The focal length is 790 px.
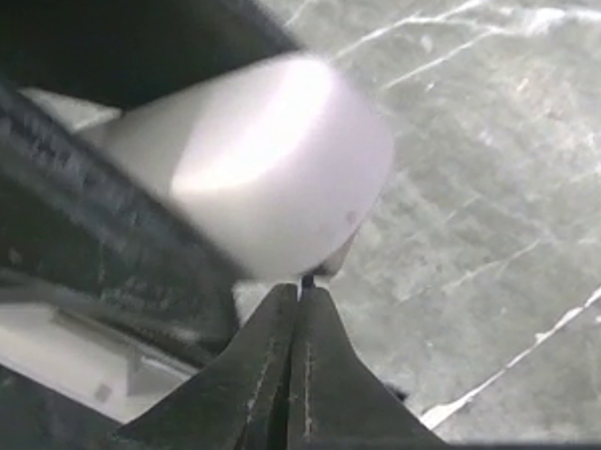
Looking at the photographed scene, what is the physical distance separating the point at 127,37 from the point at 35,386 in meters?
0.352

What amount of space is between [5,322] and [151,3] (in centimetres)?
7.9

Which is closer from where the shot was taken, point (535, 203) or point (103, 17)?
point (103, 17)

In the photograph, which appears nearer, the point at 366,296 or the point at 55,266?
the point at 55,266

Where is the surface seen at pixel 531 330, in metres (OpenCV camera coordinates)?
(0.095, 0.043, 0.323)

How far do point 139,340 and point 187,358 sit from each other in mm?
11

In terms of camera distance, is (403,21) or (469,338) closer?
(469,338)

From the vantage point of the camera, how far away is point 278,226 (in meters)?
0.095

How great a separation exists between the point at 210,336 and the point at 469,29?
301 millimetres

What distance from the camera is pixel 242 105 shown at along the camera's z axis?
102 mm

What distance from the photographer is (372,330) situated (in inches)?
13.98

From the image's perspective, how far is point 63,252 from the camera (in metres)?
0.101

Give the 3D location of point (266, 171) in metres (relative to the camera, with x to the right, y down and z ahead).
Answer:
(-0.004, -0.006, 0.093)

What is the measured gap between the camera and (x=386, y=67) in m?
0.387

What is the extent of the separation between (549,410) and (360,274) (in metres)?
0.102

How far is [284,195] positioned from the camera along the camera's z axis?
0.093 m

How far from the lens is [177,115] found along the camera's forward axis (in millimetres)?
113

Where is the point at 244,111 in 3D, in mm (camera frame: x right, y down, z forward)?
(-7, -14, 100)

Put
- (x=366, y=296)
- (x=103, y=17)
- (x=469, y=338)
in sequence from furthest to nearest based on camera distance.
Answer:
(x=366, y=296)
(x=469, y=338)
(x=103, y=17)

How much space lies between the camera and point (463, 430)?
1.067 ft

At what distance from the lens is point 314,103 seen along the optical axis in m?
0.096

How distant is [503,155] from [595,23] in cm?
7.2

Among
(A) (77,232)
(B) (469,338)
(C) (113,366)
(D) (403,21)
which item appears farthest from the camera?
(D) (403,21)
